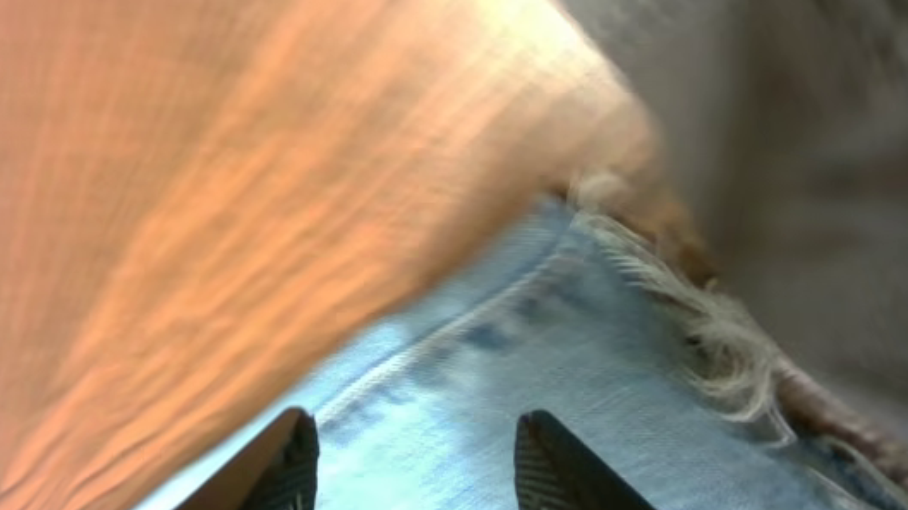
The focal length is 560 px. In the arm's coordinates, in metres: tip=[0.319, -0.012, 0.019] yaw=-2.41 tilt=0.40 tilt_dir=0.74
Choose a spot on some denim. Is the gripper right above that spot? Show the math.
Denim: at (556, 376)
Spot straight below the gripper: (475, 333)
Gap right in the image ≈ 0.019 m
Gap up in the image ≈ -0.006 m
Image right, in the arm's axes = (cos(yaw), sin(yaw)) = (cos(-2.41), sin(-2.41)) = (-0.744, -0.668)
Image up, in the arm's axes = (-sin(yaw), cos(yaw)) = (0.668, -0.744)
Move = gap right × image right + gap up × image up = 0.019 × (-0.744, -0.668) + (-0.006) × (0.668, -0.744) = (-0.018, -0.008) m
New position = tip + move = (0.319, -0.012) + (-0.018, -0.008) = (0.301, -0.020) m
Length of the move = √((-0.018)² + (-0.008)²) = 0.01970 m
Lined up (within 0.02 m)? 0.01970 < 0.02, so yes
